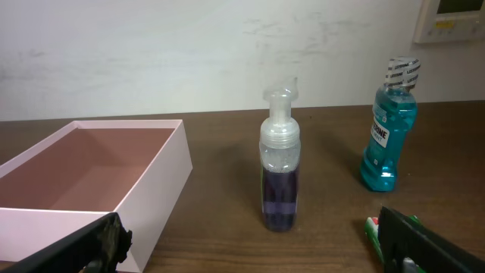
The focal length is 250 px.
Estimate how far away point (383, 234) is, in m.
0.088
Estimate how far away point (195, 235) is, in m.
0.300
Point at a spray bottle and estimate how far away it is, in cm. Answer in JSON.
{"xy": [280, 146], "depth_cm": 23.7}
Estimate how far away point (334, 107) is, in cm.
60.4
